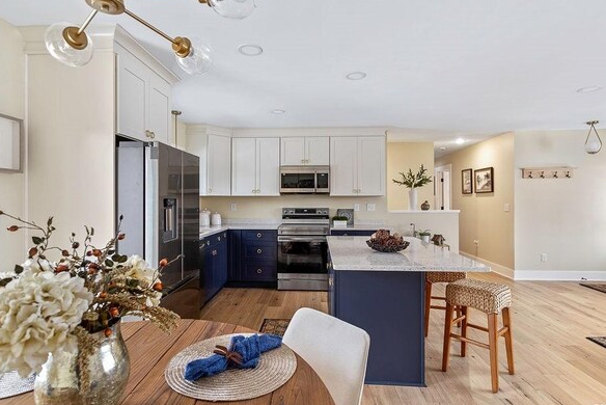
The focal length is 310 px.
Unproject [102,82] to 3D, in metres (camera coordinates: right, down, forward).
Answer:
(-1.33, -0.79, 2.06)

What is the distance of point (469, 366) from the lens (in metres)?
2.42

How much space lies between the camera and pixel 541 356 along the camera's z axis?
2.55 m

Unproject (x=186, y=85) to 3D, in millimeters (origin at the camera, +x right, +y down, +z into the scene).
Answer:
(-1134, -1135, 3040)

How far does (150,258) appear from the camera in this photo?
2.13m

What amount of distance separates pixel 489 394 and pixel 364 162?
324 cm

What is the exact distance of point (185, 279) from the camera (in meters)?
2.57

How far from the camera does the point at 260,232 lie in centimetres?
443

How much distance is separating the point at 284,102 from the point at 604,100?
11.5ft

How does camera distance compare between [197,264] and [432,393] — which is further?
[197,264]

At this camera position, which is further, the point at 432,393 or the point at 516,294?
the point at 516,294

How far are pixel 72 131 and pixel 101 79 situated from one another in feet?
1.30

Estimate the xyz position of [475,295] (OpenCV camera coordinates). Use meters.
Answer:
(1.16, 0.62, 2.12)

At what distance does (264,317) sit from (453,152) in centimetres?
571

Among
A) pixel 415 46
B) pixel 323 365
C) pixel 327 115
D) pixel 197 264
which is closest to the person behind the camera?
pixel 323 365

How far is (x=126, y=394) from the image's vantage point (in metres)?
0.83

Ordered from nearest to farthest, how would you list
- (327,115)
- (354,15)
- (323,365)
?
(323,365), (354,15), (327,115)

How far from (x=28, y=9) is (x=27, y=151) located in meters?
0.85

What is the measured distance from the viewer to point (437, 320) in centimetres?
330

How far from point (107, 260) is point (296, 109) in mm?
3327

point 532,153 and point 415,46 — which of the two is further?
point 532,153

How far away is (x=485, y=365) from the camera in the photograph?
2.43m

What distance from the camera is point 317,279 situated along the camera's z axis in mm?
4331
